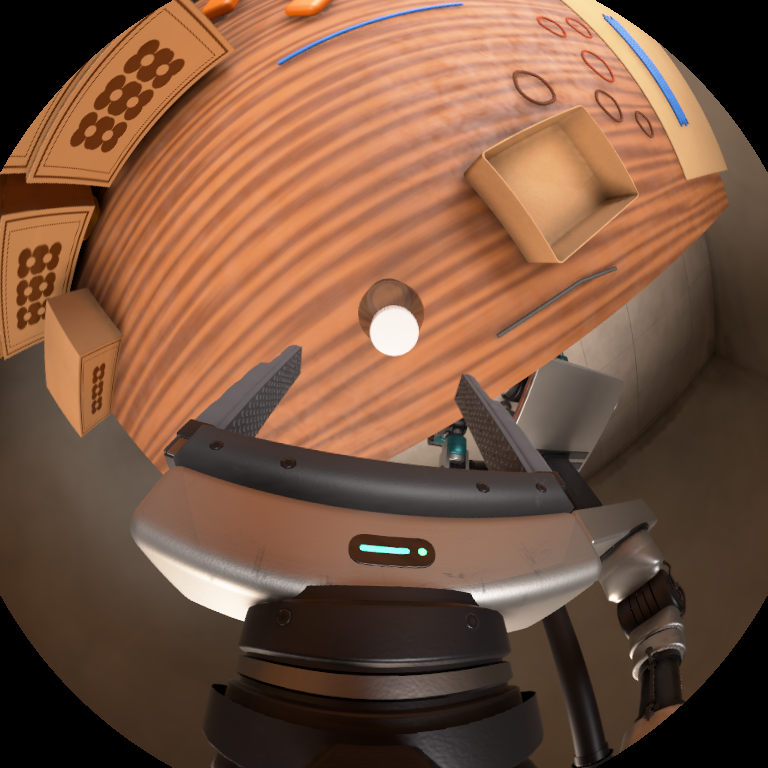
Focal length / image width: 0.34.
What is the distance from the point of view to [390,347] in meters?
0.182

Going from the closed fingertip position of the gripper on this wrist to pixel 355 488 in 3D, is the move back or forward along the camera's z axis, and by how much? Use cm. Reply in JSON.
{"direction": "back", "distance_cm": 14.2}

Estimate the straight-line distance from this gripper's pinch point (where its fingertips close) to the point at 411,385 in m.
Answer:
0.242

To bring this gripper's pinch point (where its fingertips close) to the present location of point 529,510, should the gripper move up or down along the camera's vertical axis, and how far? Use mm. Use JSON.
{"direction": "down", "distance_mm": 47}

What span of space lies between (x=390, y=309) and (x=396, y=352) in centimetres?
3.0

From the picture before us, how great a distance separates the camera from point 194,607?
1008mm

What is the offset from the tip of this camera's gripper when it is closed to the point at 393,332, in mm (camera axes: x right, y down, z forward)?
(9, -27, -31)

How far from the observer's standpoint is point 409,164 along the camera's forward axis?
298mm

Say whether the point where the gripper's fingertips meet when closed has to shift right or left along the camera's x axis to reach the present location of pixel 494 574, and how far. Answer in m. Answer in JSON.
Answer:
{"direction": "right", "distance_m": 0.027}

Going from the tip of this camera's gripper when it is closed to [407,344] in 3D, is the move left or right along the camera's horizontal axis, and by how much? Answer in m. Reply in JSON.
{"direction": "right", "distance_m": 0.019}

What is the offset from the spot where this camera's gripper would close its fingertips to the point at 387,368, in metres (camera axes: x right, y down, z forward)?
(0.008, -0.017, 0.225)

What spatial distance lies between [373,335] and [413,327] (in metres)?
0.028

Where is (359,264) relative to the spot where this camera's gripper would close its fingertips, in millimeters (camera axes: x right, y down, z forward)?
(-34, -170, 157)

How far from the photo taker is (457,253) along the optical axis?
0.356 meters

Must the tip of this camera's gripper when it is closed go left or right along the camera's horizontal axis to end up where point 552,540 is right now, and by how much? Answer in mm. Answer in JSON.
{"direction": "right", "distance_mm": 49}

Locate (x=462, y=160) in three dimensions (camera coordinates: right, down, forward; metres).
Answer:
(0.121, -0.344, 0.291)

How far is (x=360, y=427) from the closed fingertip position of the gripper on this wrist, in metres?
0.288

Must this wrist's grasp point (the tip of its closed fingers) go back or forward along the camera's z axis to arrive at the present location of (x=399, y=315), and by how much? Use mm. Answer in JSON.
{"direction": "back", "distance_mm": 35}

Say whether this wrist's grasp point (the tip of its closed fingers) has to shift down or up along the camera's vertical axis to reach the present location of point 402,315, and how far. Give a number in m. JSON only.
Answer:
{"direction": "up", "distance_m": 0.037}
